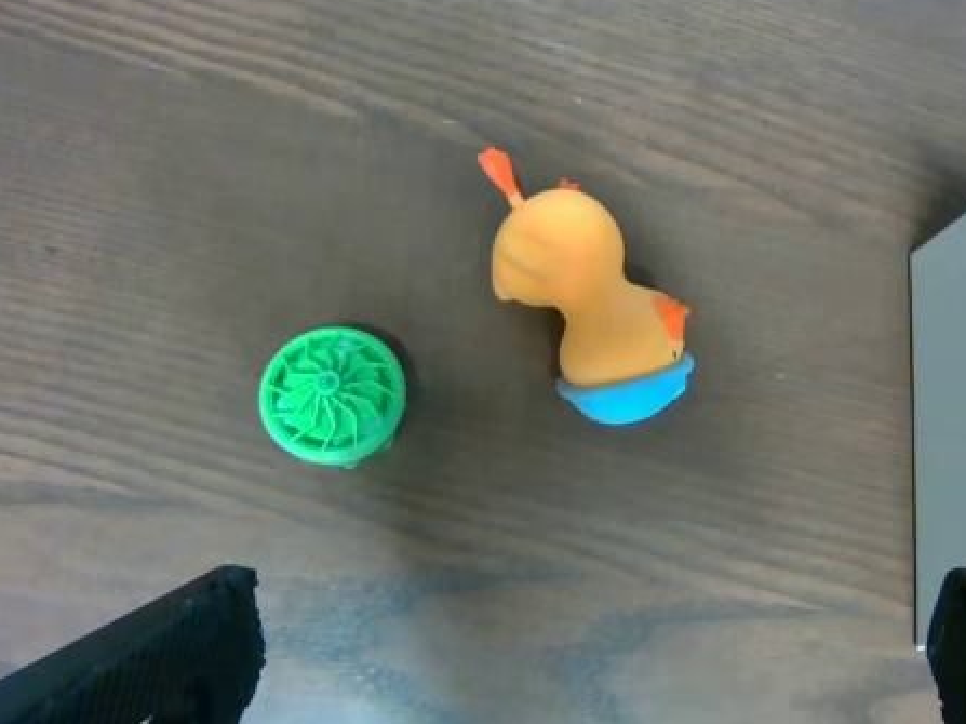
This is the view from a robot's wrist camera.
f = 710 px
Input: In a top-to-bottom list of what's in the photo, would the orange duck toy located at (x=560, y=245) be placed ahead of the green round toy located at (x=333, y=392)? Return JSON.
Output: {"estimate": "yes"}
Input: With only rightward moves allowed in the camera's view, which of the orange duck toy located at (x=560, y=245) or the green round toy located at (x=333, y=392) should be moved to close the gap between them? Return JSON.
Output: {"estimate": "the green round toy"}
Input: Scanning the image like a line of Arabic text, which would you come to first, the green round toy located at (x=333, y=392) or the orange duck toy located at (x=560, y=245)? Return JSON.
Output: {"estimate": "the orange duck toy"}
